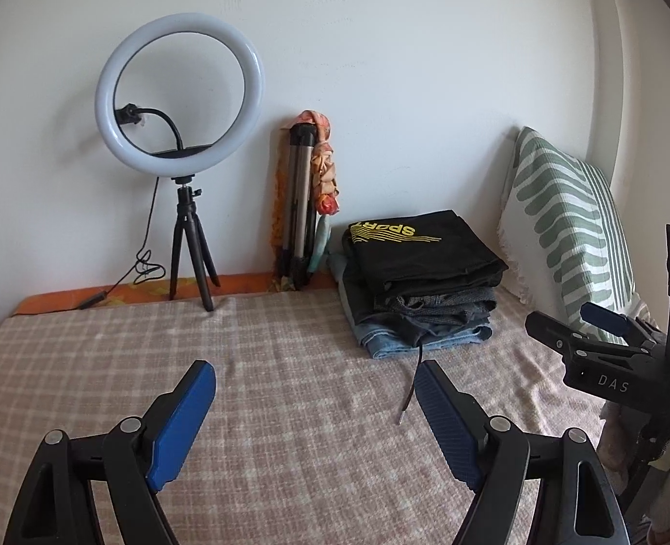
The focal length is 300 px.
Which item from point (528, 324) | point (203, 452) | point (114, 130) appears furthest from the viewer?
point (114, 130)

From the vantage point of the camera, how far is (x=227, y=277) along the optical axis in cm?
57.7

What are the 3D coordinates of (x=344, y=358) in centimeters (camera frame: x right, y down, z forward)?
(1.4, 12.4, 41.6)

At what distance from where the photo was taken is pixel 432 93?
1.712 feet

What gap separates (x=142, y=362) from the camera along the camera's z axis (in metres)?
0.343

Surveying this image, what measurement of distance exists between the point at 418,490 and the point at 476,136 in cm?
70.8

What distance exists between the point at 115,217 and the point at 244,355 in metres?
0.367

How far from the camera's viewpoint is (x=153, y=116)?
38.2 cm

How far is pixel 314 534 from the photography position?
19.6 centimetres

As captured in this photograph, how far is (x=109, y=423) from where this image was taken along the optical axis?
0.247m

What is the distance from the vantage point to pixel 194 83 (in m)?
0.381

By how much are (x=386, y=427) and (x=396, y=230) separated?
0.361m

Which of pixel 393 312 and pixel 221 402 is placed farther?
pixel 393 312

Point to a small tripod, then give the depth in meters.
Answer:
(190,231), 0.429 meters

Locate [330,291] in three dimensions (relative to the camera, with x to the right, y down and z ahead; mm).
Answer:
(-9, 36, 566)

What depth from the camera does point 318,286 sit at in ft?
1.915

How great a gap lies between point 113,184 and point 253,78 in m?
0.318

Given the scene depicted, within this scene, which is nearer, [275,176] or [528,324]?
[528,324]

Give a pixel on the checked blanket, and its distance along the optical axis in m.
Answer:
(273,349), 0.414 m

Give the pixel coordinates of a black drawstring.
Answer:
(412, 388)

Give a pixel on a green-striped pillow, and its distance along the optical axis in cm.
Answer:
(564, 232), 54.0 cm
